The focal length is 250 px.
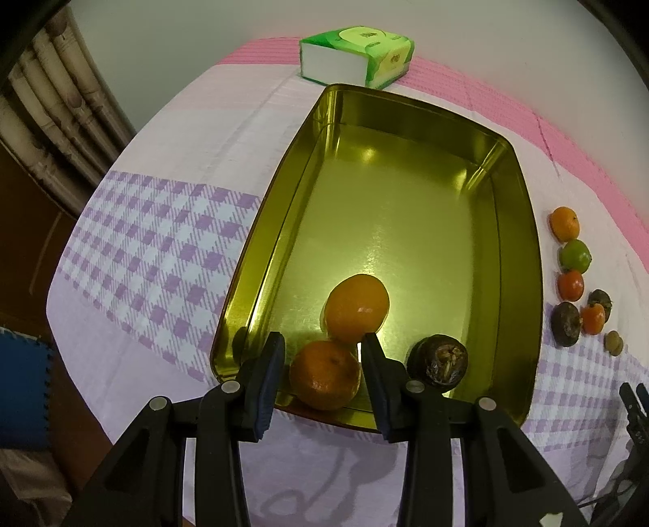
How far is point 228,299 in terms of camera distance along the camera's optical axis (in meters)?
0.111

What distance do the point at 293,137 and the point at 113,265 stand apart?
8.07 inches

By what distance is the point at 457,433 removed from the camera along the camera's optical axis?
0.063 m

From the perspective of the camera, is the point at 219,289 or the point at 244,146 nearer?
the point at 219,289

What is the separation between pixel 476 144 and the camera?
17.9 cm

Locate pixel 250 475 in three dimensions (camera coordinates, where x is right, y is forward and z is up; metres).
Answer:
(-0.049, 0.123, -0.134)

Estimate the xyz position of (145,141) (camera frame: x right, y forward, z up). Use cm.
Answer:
(-21.8, 21.8, 16.5)

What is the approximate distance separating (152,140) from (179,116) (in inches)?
1.82

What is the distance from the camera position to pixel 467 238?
0.176 metres

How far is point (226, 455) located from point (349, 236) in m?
0.152

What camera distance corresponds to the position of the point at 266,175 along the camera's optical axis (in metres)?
0.191

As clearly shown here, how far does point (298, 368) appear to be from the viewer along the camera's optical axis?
0.396 feet

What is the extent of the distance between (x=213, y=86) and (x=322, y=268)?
0.312 m

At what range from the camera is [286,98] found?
23.2 cm

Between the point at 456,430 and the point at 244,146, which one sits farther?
the point at 244,146

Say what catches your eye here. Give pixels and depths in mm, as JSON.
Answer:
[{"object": "tray", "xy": [523, 259], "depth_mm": 137}, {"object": "orange", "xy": [324, 373], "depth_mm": 116}]

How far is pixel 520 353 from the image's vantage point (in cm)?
11.8

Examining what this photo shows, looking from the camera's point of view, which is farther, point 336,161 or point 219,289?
point 336,161
